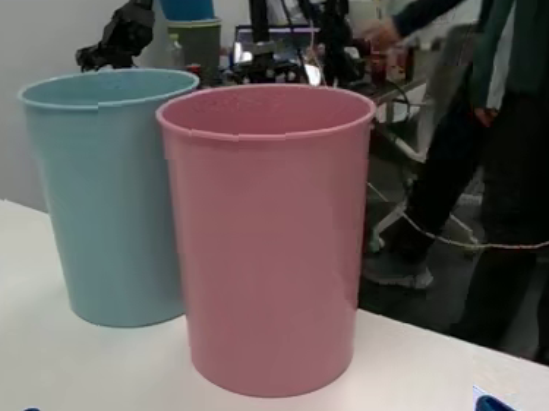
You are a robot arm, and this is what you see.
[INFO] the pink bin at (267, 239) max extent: 26.4 cm
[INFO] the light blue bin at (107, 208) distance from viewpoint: 50.8 cm
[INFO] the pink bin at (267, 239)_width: 14.3 cm
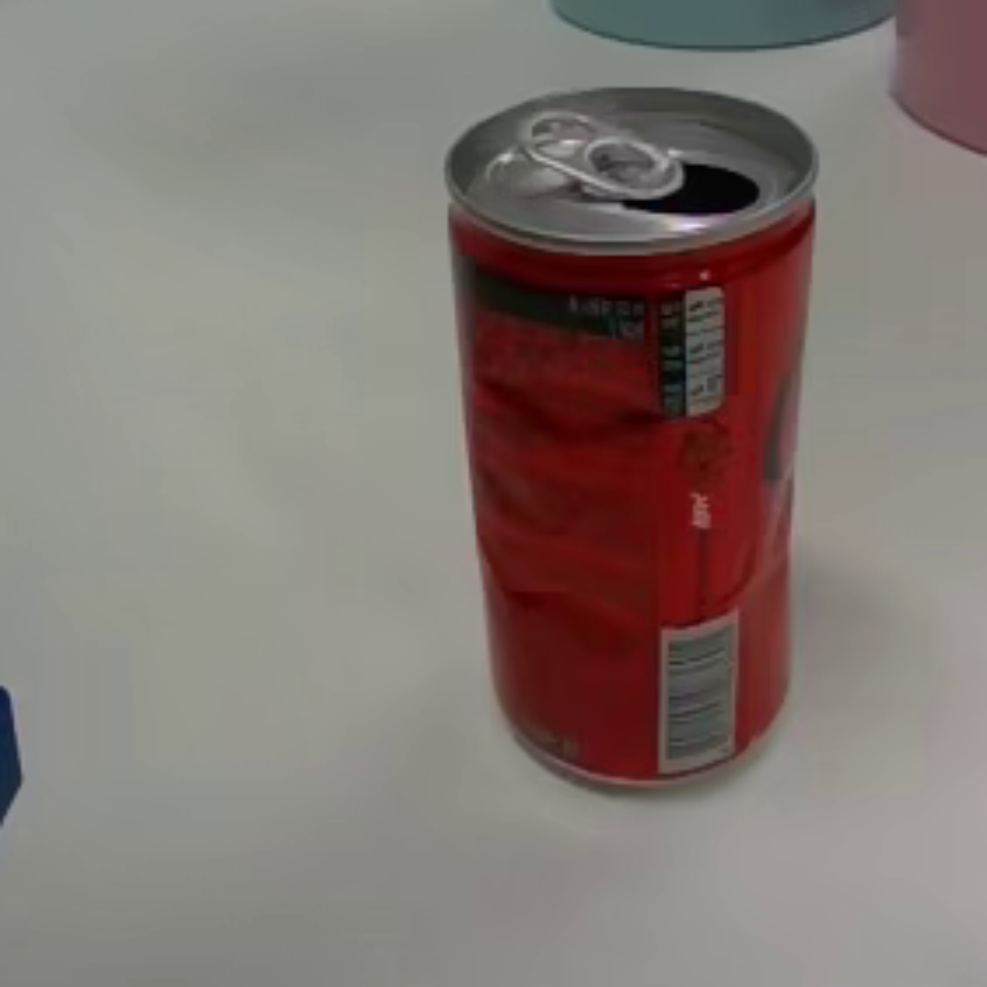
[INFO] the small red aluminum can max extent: 11.0 cm
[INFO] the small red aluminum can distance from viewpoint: 18.6 cm
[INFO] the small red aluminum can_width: 4.8 cm
